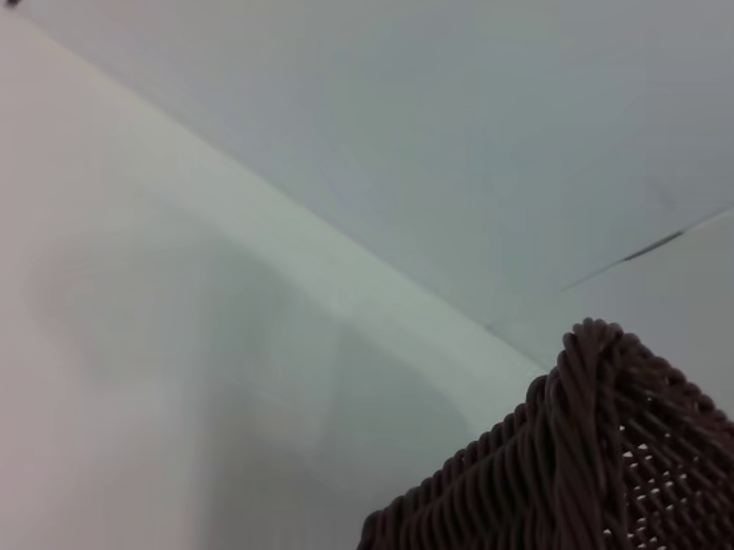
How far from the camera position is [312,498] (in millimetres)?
346

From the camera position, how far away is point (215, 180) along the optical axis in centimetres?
40.6

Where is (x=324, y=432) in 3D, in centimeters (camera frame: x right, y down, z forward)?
(-2.0, 7.3, 37.6)

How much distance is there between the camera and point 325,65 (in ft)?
1.280

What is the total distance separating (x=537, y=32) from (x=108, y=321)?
0.775 feet

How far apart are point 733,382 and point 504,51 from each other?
0.447 metres

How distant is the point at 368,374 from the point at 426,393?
58mm

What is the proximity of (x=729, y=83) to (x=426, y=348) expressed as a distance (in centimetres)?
22.6

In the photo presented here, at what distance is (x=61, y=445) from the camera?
261 mm

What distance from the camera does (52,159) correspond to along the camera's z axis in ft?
1.058

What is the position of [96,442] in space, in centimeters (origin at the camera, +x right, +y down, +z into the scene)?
(-8.9, 5.6, 27.2)

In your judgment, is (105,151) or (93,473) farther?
(105,151)

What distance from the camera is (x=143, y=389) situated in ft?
0.984

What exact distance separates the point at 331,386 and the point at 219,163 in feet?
0.420

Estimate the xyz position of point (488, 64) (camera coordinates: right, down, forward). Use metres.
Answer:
(0.060, -0.104, 0.400)

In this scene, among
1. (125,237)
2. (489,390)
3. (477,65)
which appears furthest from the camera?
(489,390)

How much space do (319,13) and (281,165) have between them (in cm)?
9.6

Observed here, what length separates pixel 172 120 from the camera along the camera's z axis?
0.403 metres

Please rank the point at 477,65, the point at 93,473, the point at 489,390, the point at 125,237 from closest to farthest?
the point at 93,473
the point at 125,237
the point at 477,65
the point at 489,390

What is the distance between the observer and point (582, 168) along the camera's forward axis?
1.530ft

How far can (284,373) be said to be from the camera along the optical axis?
37.3 cm

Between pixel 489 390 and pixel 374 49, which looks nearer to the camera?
pixel 374 49

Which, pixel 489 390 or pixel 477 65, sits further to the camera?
pixel 489 390
